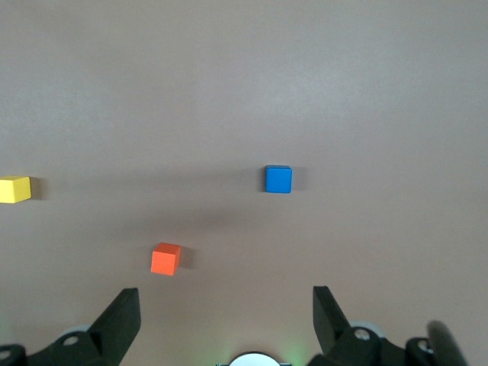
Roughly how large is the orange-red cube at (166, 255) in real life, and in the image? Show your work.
Actual size ~ 6.7 cm
Edge pixels: (163, 274), (168, 243)
Size in the image = sqrt((168 - 163)**2 + (274 - 243)**2) = 31 px
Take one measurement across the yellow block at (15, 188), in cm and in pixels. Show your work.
Actual size ~ 5.5 cm
Edge pixels: (15, 176), (15, 202)
Size in the image = 202 - 176 = 26 px
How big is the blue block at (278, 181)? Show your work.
Actual size ~ 5.3 cm
Edge pixels: (278, 165), (278, 192)
Size in the image = 192 - 165 = 27 px
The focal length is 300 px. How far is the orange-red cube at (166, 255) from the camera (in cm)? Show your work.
Depth = focal length * actual size / size in the image = 300 * 6.7 / 31 = 64.8 cm
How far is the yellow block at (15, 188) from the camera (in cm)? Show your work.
Depth = focal length * actual size / size in the image = 300 * 5.5 / 26 = 63.5 cm
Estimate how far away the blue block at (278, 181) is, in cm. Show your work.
Depth = focal length * actual size / size in the image = 300 * 5.3 / 27 = 58.9 cm
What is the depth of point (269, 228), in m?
0.654
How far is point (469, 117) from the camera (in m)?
0.590
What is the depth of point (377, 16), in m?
0.561
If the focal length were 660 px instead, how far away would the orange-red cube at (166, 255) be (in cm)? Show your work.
Depth = focal length * actual size / size in the image = 660 * 6.7 / 31 = 142.6 cm
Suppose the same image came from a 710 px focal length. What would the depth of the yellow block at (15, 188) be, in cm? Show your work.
Depth = focal length * actual size / size in the image = 710 * 5.5 / 26 = 150.2 cm
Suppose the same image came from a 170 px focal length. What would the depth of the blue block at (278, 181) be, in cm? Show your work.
Depth = focal length * actual size / size in the image = 170 * 5.3 / 27 = 33.4 cm
